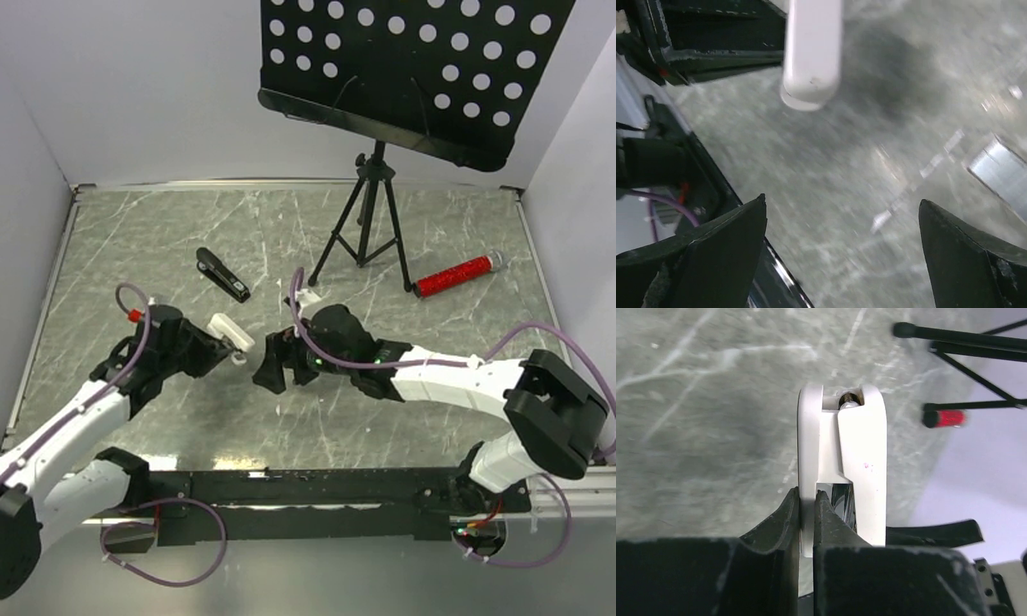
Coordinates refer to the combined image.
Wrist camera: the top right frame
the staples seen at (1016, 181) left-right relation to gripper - right
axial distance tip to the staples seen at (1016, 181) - 3.7 centimetres
